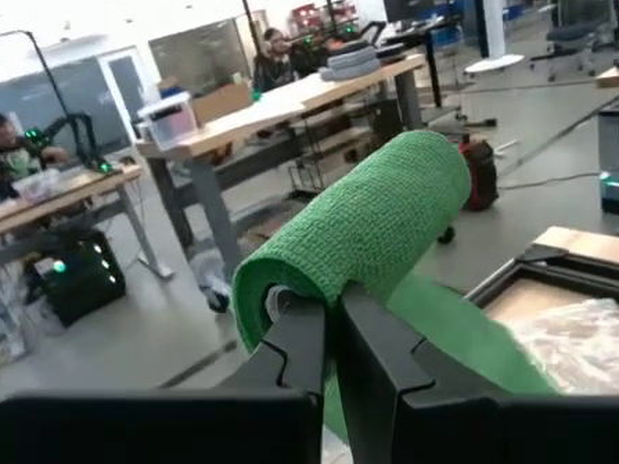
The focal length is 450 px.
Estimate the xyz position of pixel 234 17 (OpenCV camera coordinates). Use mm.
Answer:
(-804, -2294, 4718)

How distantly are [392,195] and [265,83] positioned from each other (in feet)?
11.754

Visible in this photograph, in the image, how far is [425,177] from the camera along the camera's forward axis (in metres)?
0.146

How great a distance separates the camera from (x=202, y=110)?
6.177ft

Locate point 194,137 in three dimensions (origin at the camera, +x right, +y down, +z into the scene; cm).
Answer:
(-42.1, -34.3, 161.0)

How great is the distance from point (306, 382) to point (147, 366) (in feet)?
7.969

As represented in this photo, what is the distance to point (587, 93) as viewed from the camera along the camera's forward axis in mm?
4111

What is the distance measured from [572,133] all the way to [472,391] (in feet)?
13.180

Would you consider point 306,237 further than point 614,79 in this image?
No

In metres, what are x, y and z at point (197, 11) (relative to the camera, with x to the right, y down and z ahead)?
(-1.169, -2.287, 4.559)

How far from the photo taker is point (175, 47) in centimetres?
444.9

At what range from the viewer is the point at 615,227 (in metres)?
2.236

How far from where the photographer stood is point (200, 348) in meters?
2.266

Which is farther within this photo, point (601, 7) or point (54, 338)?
point (601, 7)

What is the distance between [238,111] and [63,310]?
1.809 meters

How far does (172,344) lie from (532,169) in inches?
99.92

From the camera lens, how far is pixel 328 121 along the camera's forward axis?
264.1cm

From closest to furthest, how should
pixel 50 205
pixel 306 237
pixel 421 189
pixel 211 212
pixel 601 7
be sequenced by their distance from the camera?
pixel 306 237 → pixel 421 189 → pixel 211 212 → pixel 50 205 → pixel 601 7

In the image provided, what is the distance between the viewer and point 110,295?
2923 mm

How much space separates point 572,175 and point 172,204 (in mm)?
2407

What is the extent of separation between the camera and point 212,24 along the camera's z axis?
462.3cm

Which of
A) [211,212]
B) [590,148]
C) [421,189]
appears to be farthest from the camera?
[590,148]

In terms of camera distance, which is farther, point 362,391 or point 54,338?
point 54,338
